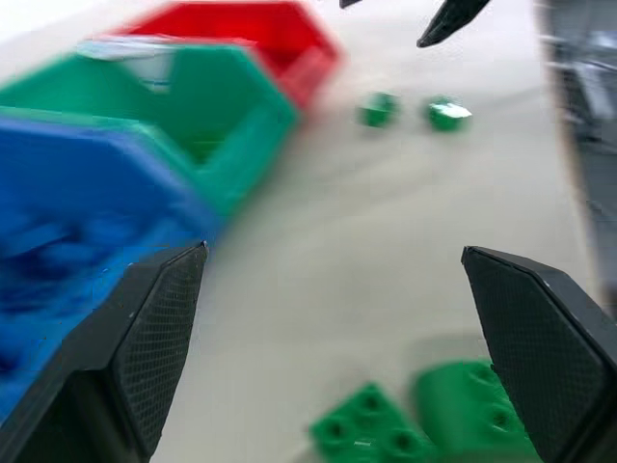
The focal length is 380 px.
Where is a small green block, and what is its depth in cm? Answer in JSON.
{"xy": [364, 429], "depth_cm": 13.9}
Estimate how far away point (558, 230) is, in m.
0.210
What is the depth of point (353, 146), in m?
0.296
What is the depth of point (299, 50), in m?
0.367
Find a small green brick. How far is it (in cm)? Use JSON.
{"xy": [446, 115], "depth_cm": 29.1}
